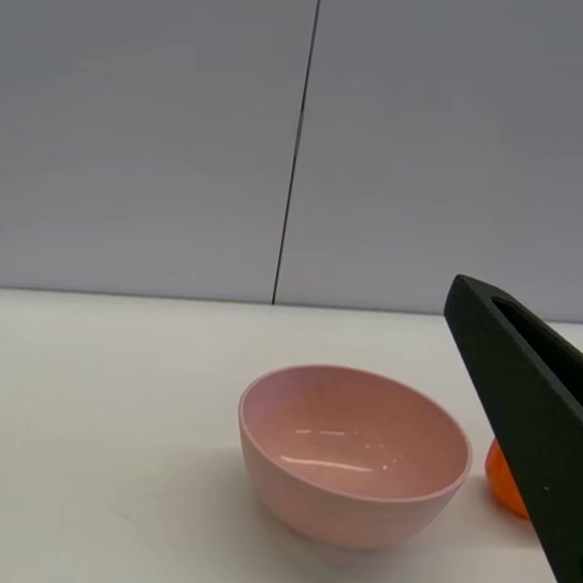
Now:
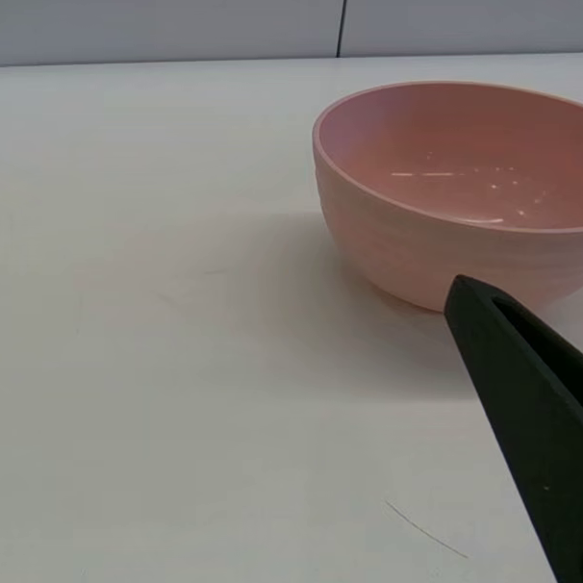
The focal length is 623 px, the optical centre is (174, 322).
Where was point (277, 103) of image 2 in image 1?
[220, 346]
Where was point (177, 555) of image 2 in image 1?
out of view
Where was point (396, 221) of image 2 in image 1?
[286, 484]
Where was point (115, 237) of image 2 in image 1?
[89, 461]
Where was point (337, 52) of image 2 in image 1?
[272, 300]
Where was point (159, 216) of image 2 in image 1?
[123, 445]
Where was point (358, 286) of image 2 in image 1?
[268, 516]
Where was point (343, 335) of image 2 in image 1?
[254, 557]
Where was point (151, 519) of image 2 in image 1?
out of view
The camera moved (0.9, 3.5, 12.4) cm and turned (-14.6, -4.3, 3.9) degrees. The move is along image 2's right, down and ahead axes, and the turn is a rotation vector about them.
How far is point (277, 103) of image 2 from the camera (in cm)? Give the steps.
Same point in image 1: (220, 346)
Lens distortion: small
Without the rotation = (220, 346) rotated by (14.6, 4.3, -3.9) degrees = (265, 180)
Disparity in y = 180 − 103 = 77 px
Pixels from centre = 180 − 322 = -142 px
Depth = (focal length × move down − pixels from centre × move ahead) / disparity = (623 × 3.5 − (-142) × 12.4) / 77 = (2180.5 − (-1760.8)) / 77 = 3941.3 / 77 = 51.2 cm
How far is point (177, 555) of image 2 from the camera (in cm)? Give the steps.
Same point in image 1: out of view, so can't triangulate
Estimated depth ≈ 21.0 cm
